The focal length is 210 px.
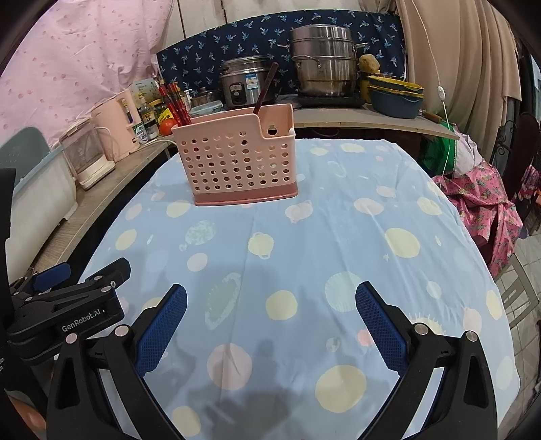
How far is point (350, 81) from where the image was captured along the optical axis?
660 millimetres

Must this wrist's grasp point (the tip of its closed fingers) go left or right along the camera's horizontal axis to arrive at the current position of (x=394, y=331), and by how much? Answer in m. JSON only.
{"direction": "right", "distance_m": 0.045}

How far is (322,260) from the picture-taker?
0.244 meters

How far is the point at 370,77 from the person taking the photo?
0.601m

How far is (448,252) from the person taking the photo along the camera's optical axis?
0.217 m

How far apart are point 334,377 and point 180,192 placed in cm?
40.8

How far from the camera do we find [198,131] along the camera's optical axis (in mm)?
266

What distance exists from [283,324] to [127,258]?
268 mm

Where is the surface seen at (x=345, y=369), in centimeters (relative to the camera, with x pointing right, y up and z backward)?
(6.7, -13.1, -15.2)

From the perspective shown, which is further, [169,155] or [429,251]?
[169,155]

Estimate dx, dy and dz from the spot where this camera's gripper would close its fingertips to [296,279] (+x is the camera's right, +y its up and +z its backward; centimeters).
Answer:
(2.6, -2.2, -10.3)

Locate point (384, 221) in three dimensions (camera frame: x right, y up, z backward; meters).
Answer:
(0.165, 0.008, -0.276)

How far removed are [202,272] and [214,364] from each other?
0.390 feet

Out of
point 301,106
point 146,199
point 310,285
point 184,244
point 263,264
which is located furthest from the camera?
point 301,106

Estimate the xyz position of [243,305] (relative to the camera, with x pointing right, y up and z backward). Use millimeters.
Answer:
(-31, -85, -216)

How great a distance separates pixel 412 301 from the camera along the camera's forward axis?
0.184 metres

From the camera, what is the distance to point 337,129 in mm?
610

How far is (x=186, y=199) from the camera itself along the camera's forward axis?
0.378 meters

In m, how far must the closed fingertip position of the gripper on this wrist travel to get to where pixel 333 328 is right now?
0.103

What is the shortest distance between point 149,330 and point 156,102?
4.183 feet

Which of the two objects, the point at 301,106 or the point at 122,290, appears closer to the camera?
the point at 122,290

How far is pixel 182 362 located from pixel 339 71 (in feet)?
3.075

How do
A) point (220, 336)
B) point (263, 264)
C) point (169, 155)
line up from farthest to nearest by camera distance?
point (169, 155), point (263, 264), point (220, 336)

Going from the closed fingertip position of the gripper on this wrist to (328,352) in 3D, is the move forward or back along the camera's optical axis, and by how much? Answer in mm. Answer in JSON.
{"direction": "forward", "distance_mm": 39}

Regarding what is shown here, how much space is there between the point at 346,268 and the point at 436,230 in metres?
0.170

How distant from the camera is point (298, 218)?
0.992ft

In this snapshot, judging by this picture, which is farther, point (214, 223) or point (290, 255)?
point (214, 223)
